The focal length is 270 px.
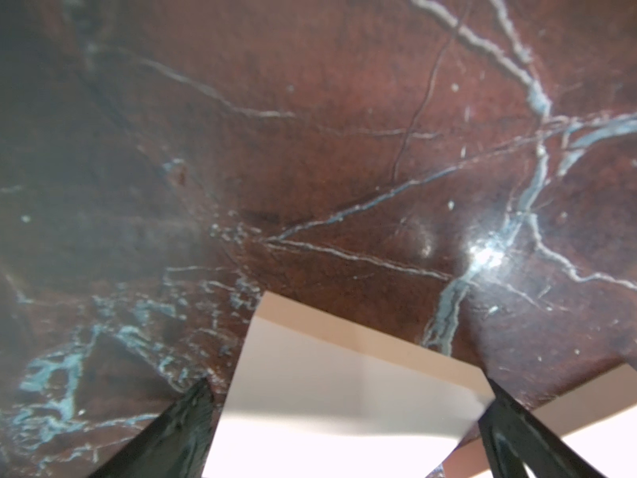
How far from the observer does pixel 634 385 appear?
7.7cm

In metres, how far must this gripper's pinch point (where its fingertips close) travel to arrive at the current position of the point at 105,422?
0.09

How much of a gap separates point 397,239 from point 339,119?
32mm

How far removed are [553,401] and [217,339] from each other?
0.12m

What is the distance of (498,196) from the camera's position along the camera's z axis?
63 mm

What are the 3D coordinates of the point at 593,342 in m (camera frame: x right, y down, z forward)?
(0.088, 0.031, 0.078)

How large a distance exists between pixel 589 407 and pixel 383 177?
103 millimetres

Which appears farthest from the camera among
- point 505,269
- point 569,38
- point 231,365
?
point 231,365

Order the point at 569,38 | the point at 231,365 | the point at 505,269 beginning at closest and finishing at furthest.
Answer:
1. the point at 569,38
2. the point at 505,269
3. the point at 231,365

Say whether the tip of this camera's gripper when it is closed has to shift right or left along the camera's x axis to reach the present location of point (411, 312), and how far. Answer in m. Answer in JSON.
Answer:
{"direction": "right", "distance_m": 0.020}

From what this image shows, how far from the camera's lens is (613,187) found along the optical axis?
0.194 feet

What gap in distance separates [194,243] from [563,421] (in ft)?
0.43

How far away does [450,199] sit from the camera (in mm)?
64

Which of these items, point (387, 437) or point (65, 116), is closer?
point (65, 116)

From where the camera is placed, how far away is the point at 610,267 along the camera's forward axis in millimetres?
68

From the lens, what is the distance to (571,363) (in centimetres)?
8.2

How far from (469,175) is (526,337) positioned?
5.6cm

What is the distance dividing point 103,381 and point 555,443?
0.457ft

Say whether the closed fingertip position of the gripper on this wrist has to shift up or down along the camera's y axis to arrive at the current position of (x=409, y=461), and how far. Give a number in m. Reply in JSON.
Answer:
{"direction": "down", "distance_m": 0.024}

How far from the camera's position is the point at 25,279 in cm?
8.6

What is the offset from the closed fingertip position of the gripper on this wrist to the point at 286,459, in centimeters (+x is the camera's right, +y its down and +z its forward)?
(-2.0, 2.2, 0.1)

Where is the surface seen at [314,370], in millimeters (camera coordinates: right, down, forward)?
(-1, 35, 76)

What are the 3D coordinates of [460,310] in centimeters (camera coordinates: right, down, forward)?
(4.3, 2.0, 7.7)

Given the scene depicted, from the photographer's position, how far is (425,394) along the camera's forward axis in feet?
0.26

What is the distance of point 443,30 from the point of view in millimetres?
51

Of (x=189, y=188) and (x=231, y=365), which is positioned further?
(x=231, y=365)
